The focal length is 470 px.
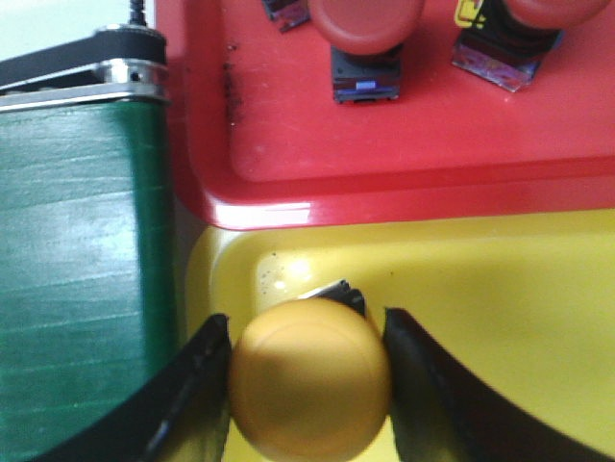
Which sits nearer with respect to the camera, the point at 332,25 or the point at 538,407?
the point at 332,25

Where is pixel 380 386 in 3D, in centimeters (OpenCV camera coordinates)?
(1.6, 3.4, 9.8)

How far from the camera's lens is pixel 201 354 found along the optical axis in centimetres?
9.2

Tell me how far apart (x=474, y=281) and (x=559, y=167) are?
62 mm

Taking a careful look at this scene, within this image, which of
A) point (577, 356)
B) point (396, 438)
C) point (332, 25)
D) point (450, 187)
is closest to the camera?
point (396, 438)

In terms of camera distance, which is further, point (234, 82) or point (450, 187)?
point (234, 82)

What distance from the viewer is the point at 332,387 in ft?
0.323

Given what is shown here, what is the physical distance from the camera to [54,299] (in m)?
0.172

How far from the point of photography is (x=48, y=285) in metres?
0.172

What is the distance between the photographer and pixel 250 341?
0.335ft

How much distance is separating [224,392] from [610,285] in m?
0.196

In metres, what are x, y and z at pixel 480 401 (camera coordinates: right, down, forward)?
(0.028, 0.028, 0.075)

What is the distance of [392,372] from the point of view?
0.337 feet

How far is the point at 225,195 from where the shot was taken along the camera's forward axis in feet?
0.686

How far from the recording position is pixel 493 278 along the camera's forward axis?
224 millimetres

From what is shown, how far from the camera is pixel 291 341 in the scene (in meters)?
0.100

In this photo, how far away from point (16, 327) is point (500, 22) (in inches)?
8.36

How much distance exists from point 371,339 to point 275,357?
0.021m

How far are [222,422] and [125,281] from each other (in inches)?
3.52

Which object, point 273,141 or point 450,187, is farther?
point 273,141

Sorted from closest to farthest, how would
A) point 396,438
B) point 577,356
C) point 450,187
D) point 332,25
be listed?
point 396,438 < point 332,25 < point 450,187 < point 577,356

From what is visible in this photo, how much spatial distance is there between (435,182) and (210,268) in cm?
10.5

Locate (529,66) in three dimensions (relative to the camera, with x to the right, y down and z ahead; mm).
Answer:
(95, -64, 201)
